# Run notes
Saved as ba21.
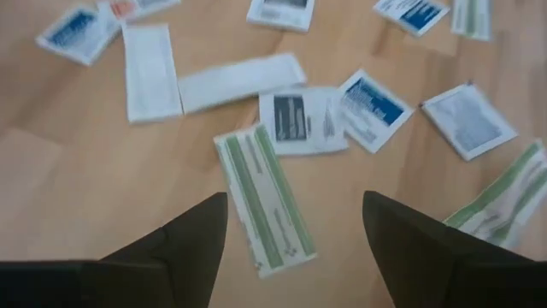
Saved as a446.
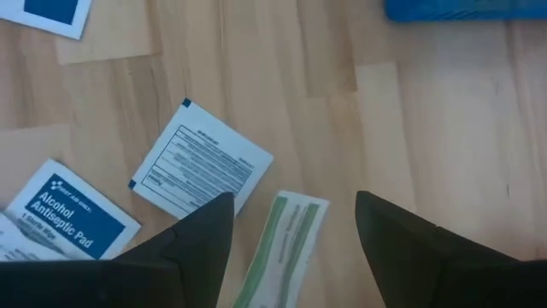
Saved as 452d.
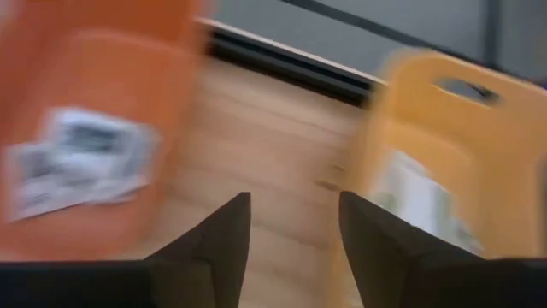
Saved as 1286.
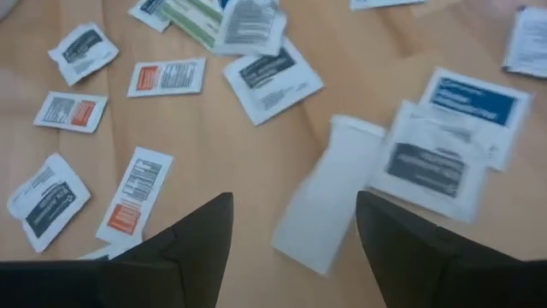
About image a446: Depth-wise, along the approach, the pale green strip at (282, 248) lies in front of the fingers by 16 millimeters.
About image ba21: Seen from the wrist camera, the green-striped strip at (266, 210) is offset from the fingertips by 13 millimeters left.
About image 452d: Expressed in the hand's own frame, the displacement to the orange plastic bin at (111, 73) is 146 millimeters left, 39 millimeters up and 146 millimeters forward.
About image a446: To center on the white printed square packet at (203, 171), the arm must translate left.
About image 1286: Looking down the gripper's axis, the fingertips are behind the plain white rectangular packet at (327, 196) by 40 millimeters.
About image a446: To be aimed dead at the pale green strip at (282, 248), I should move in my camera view down.
